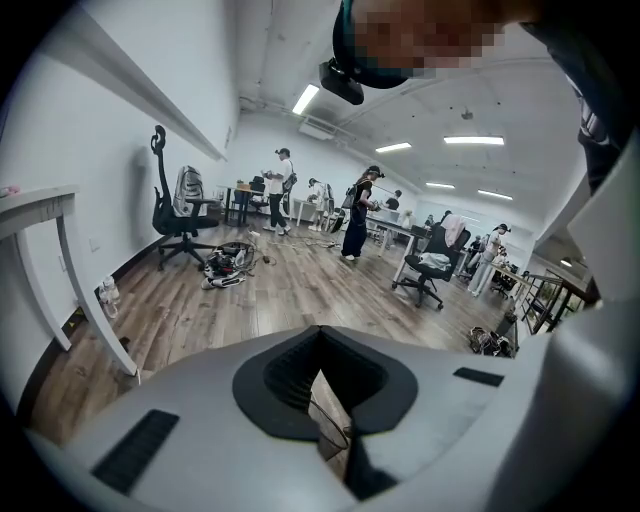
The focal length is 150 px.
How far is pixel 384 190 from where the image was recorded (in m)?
4.188

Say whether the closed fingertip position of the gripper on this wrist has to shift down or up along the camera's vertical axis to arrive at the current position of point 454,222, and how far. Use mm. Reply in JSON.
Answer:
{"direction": "up", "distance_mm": 423}

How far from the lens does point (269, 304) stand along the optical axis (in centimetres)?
105.2

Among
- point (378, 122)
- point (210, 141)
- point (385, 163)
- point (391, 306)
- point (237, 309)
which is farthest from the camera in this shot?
point (385, 163)

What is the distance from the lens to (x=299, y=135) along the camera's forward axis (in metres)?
3.975

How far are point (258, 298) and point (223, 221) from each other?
2.603 meters

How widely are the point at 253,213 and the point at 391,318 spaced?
449.4cm

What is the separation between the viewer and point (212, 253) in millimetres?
1279

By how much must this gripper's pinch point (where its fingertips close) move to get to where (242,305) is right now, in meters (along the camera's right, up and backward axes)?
(-0.540, -0.326, -0.852)

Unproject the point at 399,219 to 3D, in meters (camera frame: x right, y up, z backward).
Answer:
(1.323, 0.527, -2.236)

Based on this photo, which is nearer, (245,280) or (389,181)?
(245,280)

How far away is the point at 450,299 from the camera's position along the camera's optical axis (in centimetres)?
180.7

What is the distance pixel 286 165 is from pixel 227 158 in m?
2.381

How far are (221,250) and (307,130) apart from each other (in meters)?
4.398

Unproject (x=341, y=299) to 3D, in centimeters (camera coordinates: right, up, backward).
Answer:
(21.5, -43.8, -133.2)

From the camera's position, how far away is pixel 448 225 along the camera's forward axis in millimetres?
1561

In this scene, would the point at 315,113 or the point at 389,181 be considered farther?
the point at 389,181

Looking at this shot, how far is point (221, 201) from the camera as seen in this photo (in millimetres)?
3317

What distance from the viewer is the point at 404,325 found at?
3.689 feet

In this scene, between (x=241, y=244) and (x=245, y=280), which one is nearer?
(x=245, y=280)

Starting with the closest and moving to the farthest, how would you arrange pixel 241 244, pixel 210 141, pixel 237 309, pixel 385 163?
pixel 237 309 → pixel 241 244 → pixel 210 141 → pixel 385 163

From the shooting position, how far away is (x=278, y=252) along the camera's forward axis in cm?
204.8

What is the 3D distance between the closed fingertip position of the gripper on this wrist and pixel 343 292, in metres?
1.419

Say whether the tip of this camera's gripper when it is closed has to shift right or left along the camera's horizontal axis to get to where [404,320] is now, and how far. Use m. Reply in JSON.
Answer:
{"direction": "right", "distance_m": 0.785}

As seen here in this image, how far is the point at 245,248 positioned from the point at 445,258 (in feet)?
7.566

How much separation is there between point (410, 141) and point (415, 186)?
2458mm

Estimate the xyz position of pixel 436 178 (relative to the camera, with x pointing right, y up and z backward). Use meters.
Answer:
(5.304, 3.293, -5.297)
